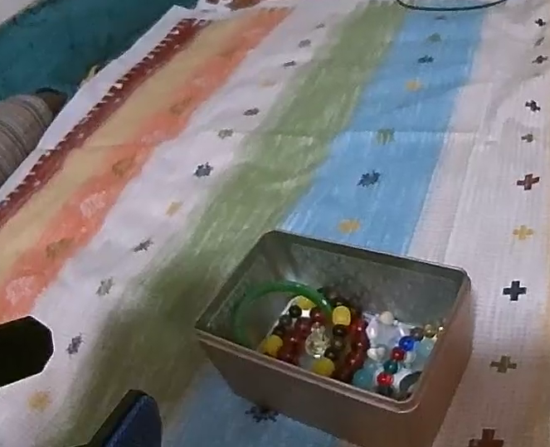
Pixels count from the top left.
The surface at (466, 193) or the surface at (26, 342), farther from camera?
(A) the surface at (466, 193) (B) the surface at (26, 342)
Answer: A
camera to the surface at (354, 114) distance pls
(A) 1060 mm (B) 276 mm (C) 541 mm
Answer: C
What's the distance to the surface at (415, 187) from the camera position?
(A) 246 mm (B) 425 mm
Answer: B
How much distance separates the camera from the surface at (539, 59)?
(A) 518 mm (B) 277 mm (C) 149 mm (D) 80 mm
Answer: A
